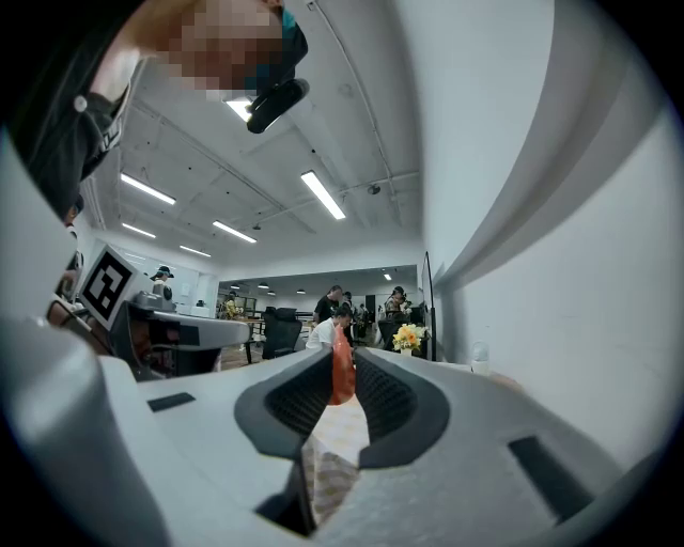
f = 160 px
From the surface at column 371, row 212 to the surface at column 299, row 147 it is 1.95 m.
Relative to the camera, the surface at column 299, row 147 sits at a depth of 2.09 m.
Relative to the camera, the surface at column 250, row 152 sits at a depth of 2.07 m.
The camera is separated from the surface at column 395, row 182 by 2.35 m.
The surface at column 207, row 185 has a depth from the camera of 2.79 m.
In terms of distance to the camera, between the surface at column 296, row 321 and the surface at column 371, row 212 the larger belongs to the surface at column 371, row 212.
